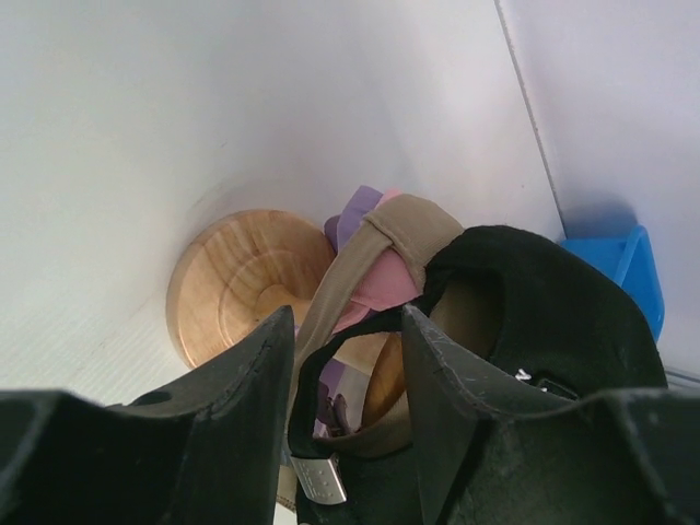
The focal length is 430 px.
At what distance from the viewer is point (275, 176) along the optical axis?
1.174 feet

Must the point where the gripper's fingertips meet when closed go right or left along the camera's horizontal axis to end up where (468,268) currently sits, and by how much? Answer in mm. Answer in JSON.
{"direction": "right", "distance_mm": 50}

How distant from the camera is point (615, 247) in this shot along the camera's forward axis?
65.3 centimetres

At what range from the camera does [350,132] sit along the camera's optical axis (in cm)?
40.6

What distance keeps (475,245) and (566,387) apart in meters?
0.066

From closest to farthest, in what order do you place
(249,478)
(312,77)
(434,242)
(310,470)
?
(249,478) → (310,470) → (434,242) → (312,77)

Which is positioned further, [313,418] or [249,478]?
[313,418]

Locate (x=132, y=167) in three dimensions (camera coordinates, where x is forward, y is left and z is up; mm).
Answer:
(285, 148, 64)

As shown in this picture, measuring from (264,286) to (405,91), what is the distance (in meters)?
0.258

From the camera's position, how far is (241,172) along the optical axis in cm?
33.8

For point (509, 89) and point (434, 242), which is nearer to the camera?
point (434, 242)

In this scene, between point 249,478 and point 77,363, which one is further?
point 77,363

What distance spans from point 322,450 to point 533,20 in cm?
60.4

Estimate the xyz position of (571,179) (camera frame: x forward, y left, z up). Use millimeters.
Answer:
(708, -366, 140)

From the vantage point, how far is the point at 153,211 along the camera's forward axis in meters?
0.297

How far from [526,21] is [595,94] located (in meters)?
0.137

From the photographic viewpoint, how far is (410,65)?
17.67 inches

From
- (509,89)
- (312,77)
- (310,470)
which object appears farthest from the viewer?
(509,89)

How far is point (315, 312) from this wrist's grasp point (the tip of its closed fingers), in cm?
2.5

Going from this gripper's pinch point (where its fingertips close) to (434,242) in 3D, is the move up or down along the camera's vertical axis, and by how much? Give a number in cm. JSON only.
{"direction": "up", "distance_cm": 2.8}

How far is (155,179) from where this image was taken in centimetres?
29.6

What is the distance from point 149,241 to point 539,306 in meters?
0.256

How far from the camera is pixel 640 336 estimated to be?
6.68 inches

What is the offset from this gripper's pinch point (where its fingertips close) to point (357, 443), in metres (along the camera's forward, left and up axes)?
(0.004, -0.004, -0.046)

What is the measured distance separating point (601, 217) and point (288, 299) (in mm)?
617

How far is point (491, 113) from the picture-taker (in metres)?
0.564

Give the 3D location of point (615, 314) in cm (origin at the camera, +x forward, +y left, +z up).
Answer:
(16.8, -10.4, -2.0)
